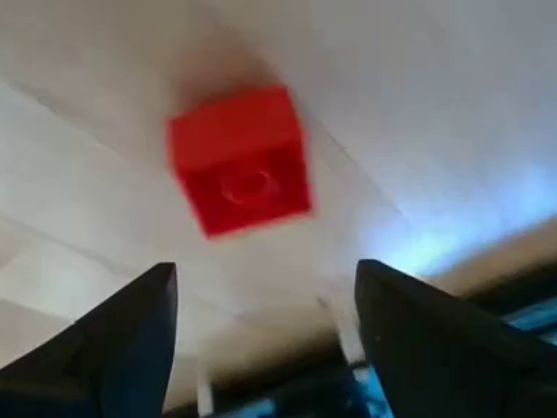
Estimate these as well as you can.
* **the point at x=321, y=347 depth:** 28 centimetres.
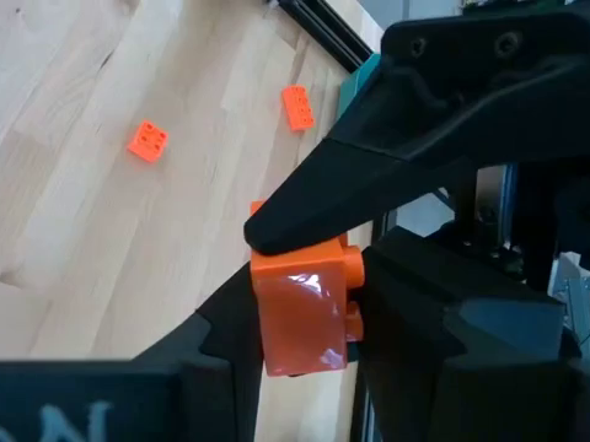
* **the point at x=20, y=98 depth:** 35 centimetres.
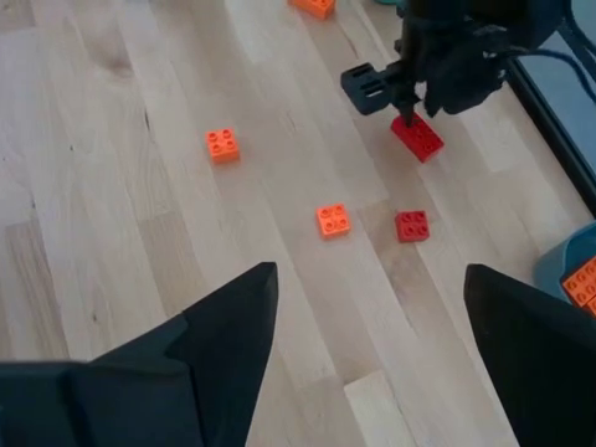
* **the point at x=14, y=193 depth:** 46 centimetres.
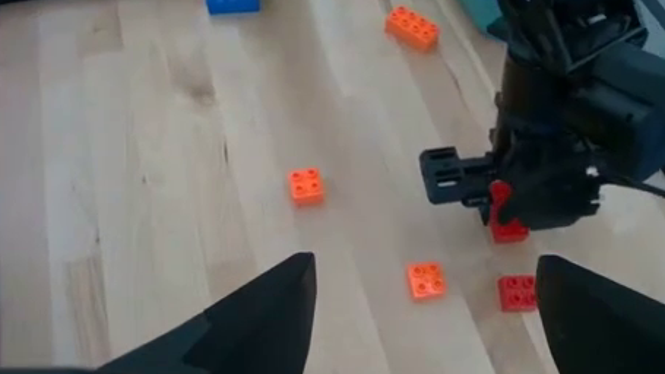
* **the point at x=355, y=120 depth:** 55 centimetres.
